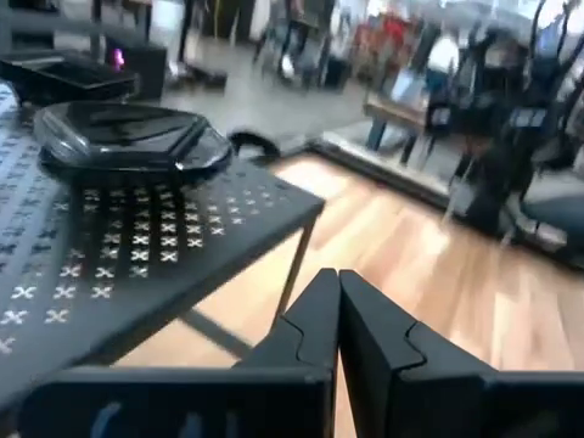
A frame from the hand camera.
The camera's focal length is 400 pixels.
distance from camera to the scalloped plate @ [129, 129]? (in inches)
7.9
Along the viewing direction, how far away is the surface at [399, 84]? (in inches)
75.5
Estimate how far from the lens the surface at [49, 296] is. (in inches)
5.3
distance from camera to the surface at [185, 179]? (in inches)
7.4
